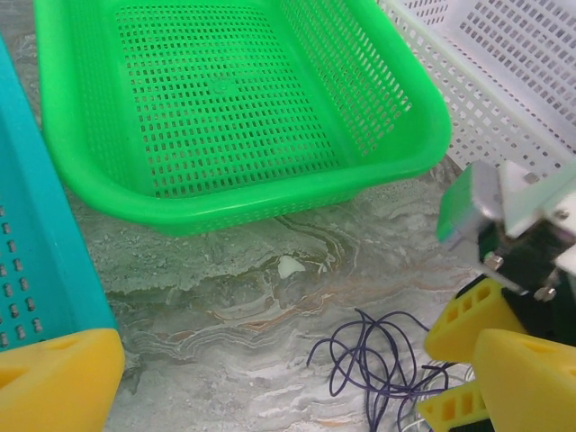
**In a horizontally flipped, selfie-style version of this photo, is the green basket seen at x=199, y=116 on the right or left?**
right

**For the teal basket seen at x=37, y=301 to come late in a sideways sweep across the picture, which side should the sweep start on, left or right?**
right

